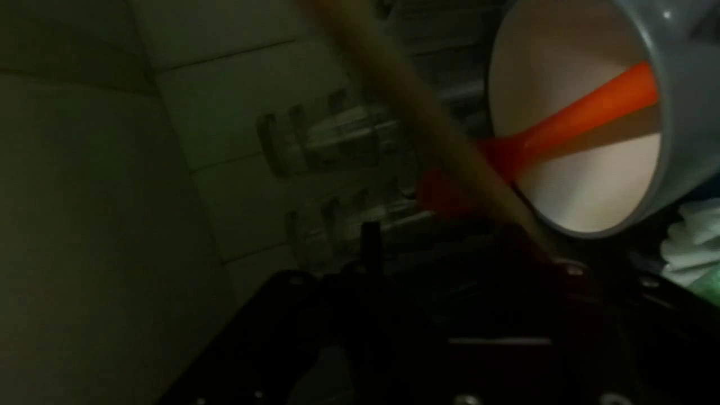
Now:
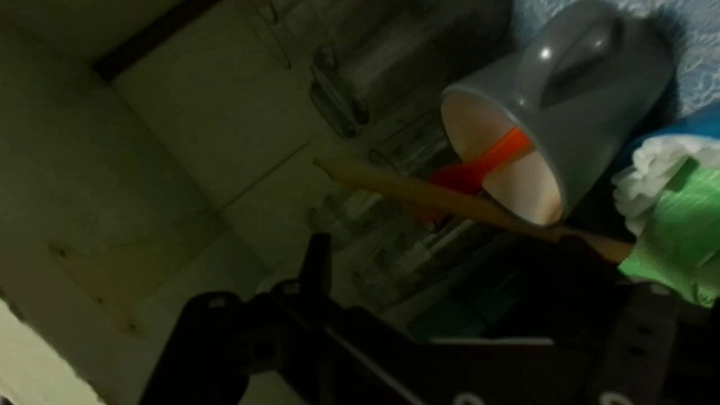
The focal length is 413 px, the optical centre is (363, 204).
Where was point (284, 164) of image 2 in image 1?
[258, 50]
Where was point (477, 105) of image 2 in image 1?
[557, 30]
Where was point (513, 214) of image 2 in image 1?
[528, 206]
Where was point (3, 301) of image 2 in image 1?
out of view
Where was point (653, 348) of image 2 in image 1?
on the gripper
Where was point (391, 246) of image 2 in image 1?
[348, 199]
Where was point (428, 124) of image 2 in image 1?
[457, 61]
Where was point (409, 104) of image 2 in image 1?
[447, 21]
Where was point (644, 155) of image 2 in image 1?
out of view
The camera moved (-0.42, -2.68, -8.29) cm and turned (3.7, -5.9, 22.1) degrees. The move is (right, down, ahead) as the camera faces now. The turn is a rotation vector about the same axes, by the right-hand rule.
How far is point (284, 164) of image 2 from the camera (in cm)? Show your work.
Same point in image 1: (258, 50)
Lens distortion: small
With the camera's turn undone = (258, 50) rotated by (-3.7, 5.9, -22.1) degrees = (260, 123)
Parallax in y = 123 - 164 = -41 px
Pixels from centre = 123 - 204 = -81 px
Depth = (focal length * move down - pixels from centre * move ahead) / parallax = (413 * (-2.68) - (-81) * (-8.29)) / (-41) = (-1106.84 - 671.49) / (-41) = -1778.33 / (-41) = 43.4 cm
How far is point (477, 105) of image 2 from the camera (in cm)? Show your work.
Same point in image 1: (557, 30)
Lens distortion: small
With the camera's turn undone = (557, 30) rotated by (-3.7, 5.9, -22.1) degrees = (526, -15)
Parallax in y = -15 - 105 = -120 px
Pixels from centre = -15 - 204 = -219 px
Depth = (focal length * move down - pixels from centre * move ahead) / parallax = (413 * (-2.68) - (-219) * (-8.29)) / (-120) = (-1106.84 - 1815.51) / (-120) = -2922.35 / (-120) = 24.4 cm
